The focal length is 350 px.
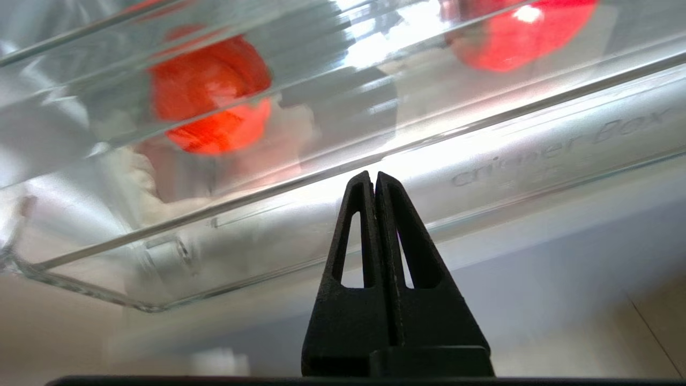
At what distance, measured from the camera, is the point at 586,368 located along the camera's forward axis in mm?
834

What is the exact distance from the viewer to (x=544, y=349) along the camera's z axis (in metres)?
0.874

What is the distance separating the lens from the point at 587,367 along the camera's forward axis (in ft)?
2.733

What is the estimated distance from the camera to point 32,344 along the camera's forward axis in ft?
1.410
